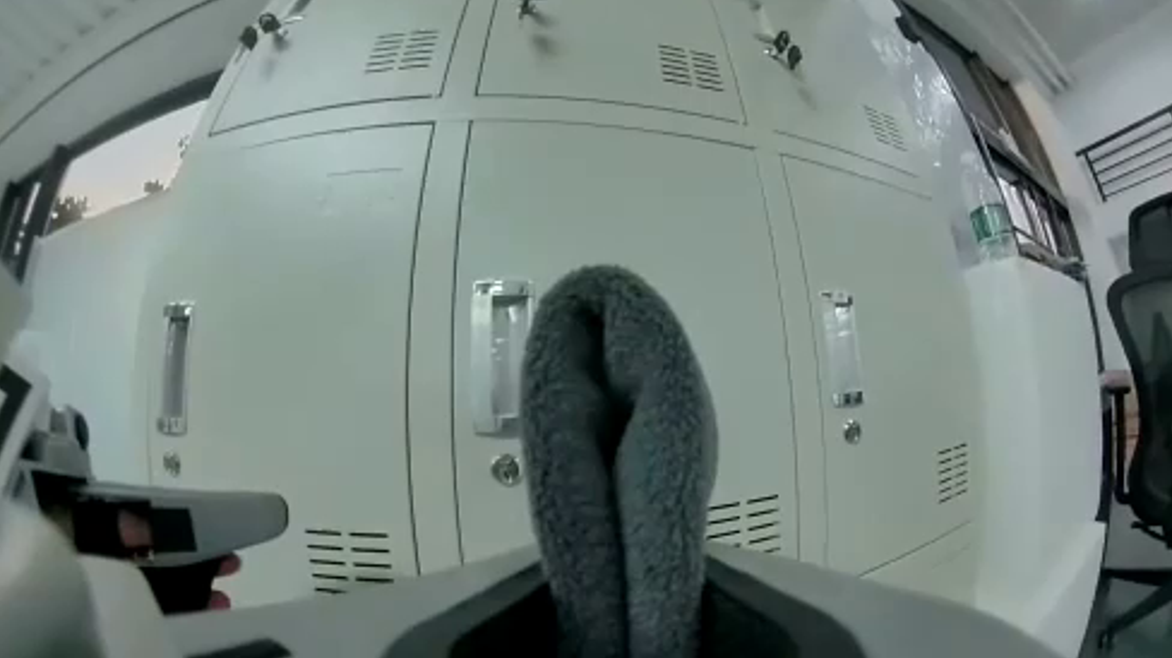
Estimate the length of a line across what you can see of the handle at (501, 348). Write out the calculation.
Real size ≈ 10.7 cm
Edges: (501, 282), (501, 435)
Size in pixels = 435 - 282 = 153 px
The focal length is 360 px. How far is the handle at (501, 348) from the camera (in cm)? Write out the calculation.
Depth = focal length × real size / size in pixels = 360 × 10.7 / 153 = 25.2 cm
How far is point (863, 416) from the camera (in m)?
0.300
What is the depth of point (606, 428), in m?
0.077
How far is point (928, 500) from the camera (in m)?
0.309
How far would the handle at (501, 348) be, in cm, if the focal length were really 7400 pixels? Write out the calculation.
Depth = focal length × real size / size in pixels = 7400 × 10.7 / 153 = 517.5 cm
